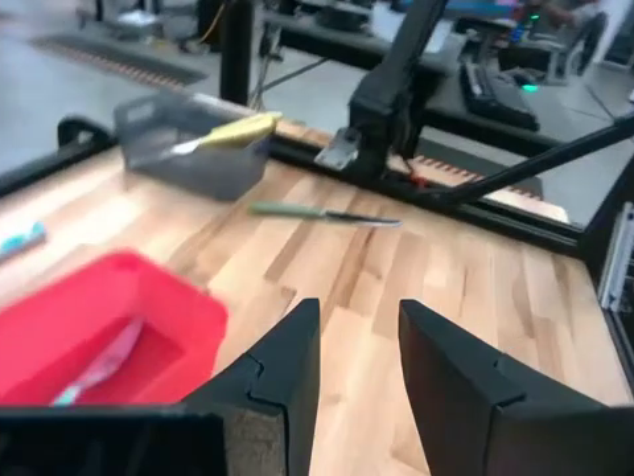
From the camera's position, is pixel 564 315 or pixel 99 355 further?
pixel 564 315

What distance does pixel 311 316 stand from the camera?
3.66 inches

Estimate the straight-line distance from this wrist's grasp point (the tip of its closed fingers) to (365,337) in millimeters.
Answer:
330

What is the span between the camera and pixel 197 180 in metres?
0.577

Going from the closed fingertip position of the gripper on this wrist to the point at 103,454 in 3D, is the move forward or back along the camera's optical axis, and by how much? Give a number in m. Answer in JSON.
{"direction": "back", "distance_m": 0.073}

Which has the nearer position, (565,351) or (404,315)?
(404,315)

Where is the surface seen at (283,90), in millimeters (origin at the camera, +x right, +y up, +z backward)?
(-277, 1218, -3552)

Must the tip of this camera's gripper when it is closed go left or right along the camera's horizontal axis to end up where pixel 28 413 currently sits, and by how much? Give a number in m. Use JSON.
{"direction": "left", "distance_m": 0.035}

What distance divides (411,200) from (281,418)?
64.5cm

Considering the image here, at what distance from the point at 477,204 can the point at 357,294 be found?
32.3 centimetres

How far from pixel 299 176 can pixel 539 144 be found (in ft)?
1.838

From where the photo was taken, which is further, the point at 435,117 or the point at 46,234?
the point at 435,117

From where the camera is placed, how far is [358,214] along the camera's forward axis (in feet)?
2.038

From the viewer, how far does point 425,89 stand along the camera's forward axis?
97.5cm

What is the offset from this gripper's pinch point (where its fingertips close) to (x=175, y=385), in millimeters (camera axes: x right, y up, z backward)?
(-110, -83, -189)

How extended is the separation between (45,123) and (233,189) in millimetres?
2508

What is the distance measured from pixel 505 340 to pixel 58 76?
3609 mm

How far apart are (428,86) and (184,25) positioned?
4.209 metres

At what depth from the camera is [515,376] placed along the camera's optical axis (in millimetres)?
66

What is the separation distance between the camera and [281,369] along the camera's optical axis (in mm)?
68

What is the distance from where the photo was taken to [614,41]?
4.846 m

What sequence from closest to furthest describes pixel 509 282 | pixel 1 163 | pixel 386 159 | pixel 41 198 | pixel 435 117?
1. pixel 41 198
2. pixel 509 282
3. pixel 386 159
4. pixel 435 117
5. pixel 1 163

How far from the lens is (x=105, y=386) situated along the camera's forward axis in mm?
333

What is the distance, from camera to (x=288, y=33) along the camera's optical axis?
3.335 ft

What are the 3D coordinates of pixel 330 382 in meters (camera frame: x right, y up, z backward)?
(0.012, -0.128, -0.376)

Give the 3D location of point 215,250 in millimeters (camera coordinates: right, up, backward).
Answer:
(-116, -15, -496)

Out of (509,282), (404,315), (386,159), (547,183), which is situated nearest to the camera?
(404,315)
